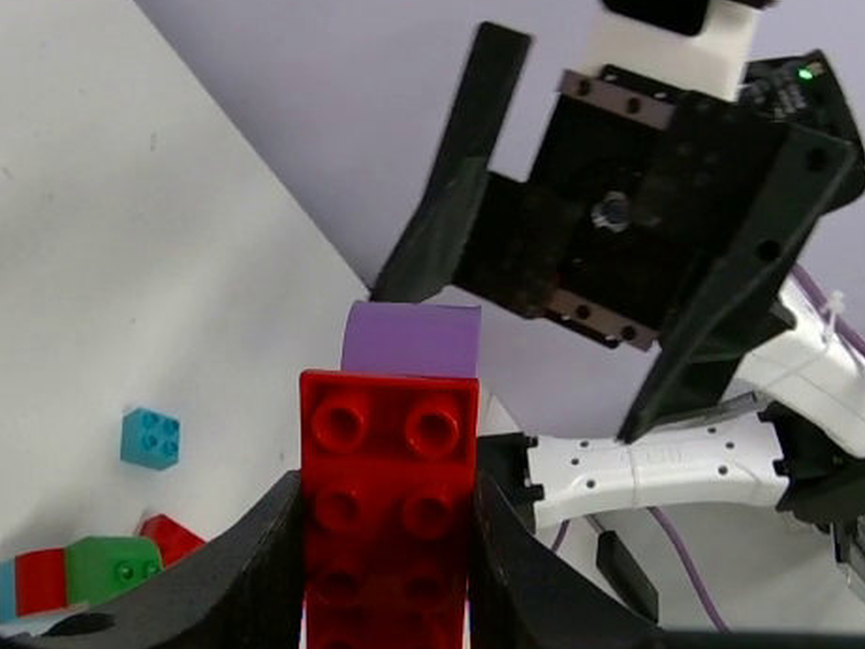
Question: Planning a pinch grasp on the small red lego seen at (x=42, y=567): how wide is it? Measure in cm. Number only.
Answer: 2.7

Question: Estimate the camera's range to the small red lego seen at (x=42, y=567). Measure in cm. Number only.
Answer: 37.6

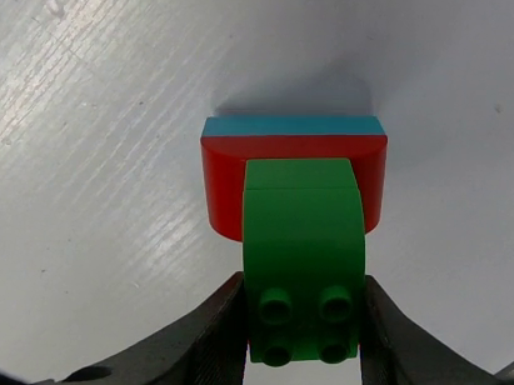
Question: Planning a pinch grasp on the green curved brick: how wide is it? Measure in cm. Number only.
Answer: 3.1

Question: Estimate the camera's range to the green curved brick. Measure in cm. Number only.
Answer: 13.0

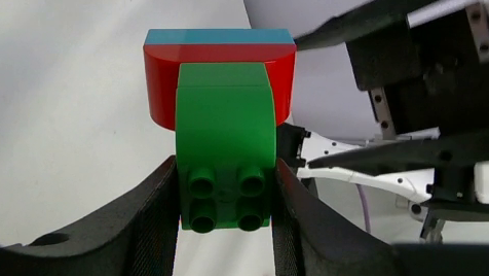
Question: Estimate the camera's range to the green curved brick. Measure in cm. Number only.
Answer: 12.8

